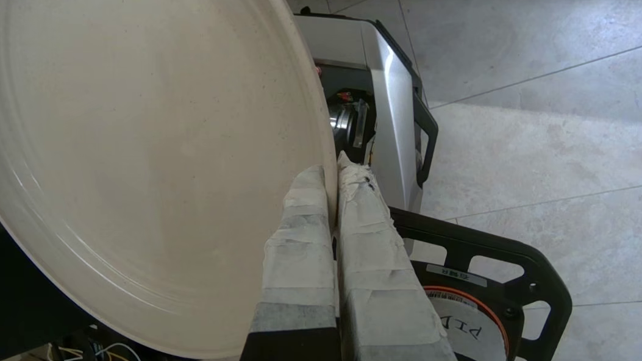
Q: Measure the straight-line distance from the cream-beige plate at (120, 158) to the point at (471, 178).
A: ~108.5 centimeters
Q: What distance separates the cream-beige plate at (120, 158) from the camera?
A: ~19.4 centimeters
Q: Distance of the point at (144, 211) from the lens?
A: ~20.2 centimeters
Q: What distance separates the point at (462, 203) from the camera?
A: ~117.4 centimeters
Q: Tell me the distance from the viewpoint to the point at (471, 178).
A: ~114.1 centimeters
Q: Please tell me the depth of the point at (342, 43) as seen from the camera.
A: ~88.4 centimeters
